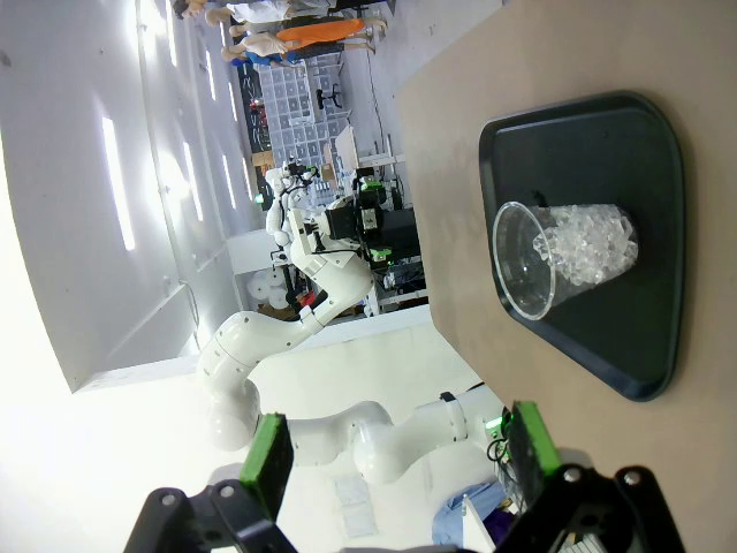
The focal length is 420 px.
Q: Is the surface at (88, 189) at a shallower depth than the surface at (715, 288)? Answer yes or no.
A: No
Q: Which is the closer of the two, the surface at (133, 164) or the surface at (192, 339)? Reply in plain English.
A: The surface at (133, 164).
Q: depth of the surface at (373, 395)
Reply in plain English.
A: It's about 2.00 metres away.
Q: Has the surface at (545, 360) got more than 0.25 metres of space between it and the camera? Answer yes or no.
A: Yes
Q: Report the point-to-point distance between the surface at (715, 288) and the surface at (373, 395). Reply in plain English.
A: They're about 1.87 metres apart.
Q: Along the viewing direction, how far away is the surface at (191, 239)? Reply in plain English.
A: The camera is 4.50 metres from the surface at (191, 239).
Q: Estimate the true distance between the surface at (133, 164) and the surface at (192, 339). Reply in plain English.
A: Looks like 1.88 metres.
